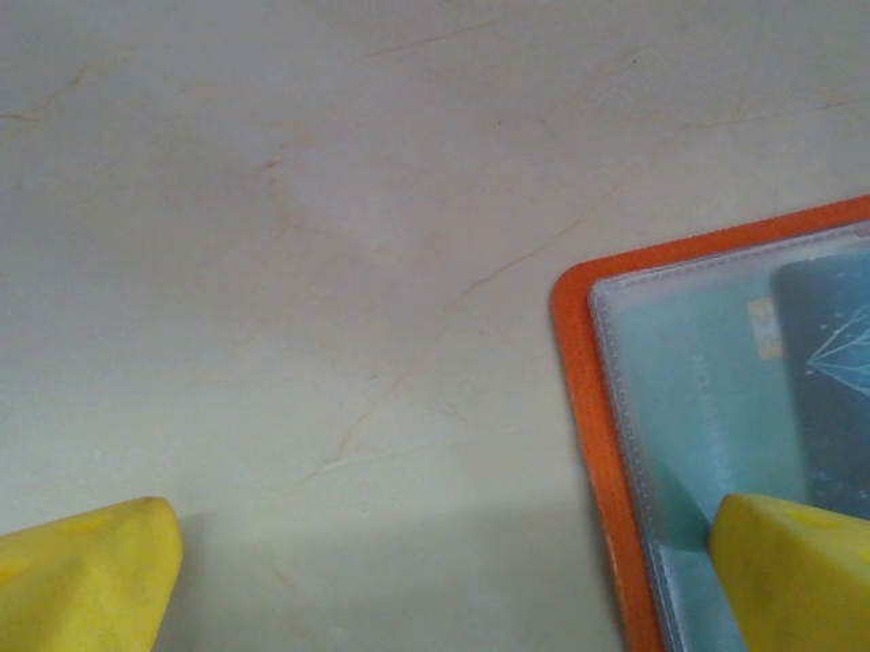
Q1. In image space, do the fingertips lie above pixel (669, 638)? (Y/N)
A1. Y.

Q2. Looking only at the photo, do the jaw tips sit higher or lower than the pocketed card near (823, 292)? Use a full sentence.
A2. In the photo, the jaw tips appear lower than the pocketed card near (823, 292).

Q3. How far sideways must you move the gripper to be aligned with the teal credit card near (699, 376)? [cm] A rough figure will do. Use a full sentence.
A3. The left/right gap between the gripper fingers and the teal credit card near (699, 376) measures 5 centimetres to the right.

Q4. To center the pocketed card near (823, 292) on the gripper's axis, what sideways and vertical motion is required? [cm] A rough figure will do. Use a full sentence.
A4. The sideways and vertical offset from the gripper's axis to the pocketed card near (823, 292) is 7 centimetres to the right and 4 centimetres up.

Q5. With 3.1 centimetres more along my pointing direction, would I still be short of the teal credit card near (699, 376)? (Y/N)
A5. N

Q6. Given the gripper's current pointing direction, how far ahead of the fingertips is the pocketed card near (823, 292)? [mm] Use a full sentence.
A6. The remaining forward travel before the fingers are even with the pocketed card near (823, 292) is 21 millimetres.

